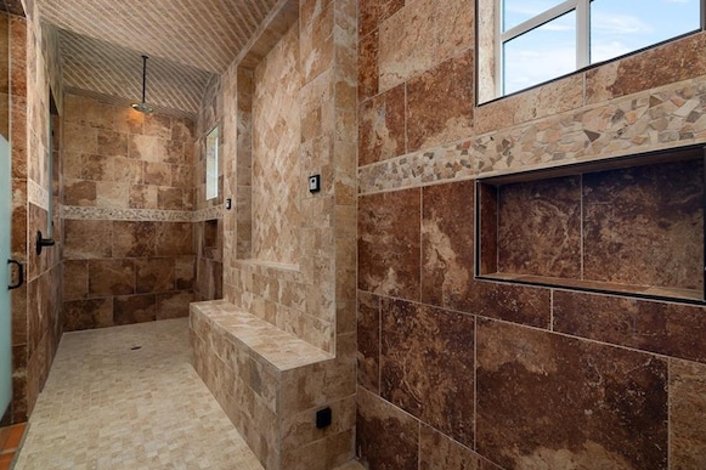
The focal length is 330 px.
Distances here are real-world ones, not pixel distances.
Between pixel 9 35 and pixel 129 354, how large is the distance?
2.87 meters

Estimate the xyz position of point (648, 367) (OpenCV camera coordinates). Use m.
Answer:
(0.83, 0.37, 0.94)

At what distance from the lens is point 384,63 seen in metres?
1.80

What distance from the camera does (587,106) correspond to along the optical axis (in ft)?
3.48

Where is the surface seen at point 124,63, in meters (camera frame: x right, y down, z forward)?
(-2.74, -2.05, 3.93)

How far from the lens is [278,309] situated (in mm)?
2400

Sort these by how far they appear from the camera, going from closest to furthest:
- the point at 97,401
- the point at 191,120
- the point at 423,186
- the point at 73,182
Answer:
the point at 423,186
the point at 97,401
the point at 73,182
the point at 191,120

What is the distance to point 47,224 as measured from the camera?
2.97m

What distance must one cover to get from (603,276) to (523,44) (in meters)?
0.96

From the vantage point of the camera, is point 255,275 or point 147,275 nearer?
point 255,275

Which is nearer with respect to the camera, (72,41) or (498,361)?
(498,361)

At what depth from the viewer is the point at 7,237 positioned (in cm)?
199

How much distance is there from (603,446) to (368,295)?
44.4 inches

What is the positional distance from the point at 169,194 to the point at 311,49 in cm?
377

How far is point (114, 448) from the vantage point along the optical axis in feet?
6.19

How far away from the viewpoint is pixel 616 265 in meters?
1.10

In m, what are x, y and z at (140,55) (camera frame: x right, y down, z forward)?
(-2.47, -2.08, 3.80)

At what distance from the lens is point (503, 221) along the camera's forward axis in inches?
55.2

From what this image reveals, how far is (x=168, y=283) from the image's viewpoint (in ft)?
15.8

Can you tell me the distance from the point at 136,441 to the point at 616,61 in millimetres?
2907

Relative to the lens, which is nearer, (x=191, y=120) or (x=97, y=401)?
(x=97, y=401)

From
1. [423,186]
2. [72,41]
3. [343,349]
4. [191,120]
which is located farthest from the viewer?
[191,120]

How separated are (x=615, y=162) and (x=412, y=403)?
1.29 m
